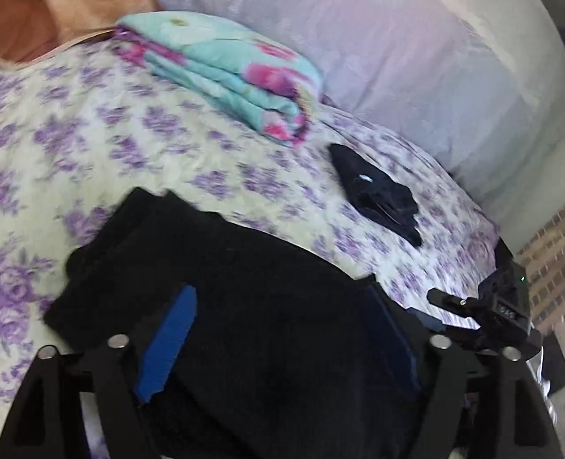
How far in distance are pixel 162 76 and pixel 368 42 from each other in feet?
2.03

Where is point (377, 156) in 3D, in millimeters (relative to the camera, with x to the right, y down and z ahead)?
(286, -216, 763)

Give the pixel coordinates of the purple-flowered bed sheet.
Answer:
[40,157]

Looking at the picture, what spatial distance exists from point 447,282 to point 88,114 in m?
0.76

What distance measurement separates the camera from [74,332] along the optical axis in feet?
0.33

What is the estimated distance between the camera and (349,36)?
25.49 inches

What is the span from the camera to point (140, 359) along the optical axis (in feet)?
0.21

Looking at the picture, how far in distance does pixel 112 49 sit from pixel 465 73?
101.1cm

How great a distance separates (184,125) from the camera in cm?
33.1

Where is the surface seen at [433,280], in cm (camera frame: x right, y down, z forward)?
(32.4, 11.2, 51.2)

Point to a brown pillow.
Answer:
[32,24]

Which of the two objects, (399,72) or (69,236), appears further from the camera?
(399,72)

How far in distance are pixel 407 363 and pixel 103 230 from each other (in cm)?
16.2

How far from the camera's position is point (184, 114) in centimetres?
34.8

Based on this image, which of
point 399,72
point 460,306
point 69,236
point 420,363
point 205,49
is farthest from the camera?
point 399,72

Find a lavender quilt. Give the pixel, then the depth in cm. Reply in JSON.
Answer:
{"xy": [349, 16], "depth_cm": 60.3}

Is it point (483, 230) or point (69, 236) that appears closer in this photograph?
point (69, 236)

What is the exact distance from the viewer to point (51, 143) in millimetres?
173

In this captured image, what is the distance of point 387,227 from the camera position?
0.54m

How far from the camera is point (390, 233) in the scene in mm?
530
